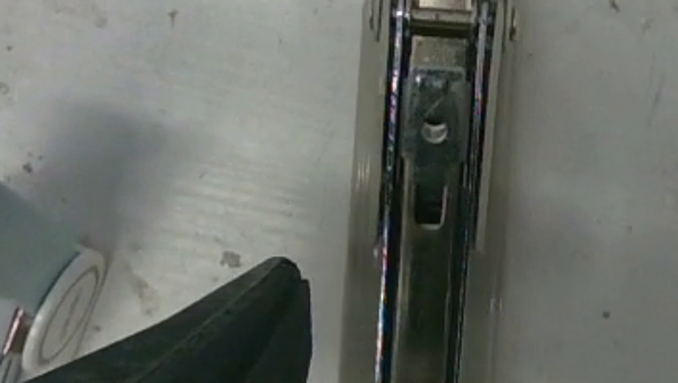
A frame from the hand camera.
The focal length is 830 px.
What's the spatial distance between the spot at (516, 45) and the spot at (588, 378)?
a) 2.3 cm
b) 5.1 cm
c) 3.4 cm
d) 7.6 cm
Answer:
d) 7.6 cm
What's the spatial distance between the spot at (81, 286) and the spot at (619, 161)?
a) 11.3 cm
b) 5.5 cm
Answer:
a) 11.3 cm
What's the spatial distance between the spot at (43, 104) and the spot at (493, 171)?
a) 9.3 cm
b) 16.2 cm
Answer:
a) 9.3 cm
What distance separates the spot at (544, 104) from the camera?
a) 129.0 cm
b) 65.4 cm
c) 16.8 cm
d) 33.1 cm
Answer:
c) 16.8 cm
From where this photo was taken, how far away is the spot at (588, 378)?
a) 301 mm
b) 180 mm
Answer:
b) 180 mm
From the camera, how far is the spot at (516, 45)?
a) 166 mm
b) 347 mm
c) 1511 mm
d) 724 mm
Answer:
a) 166 mm
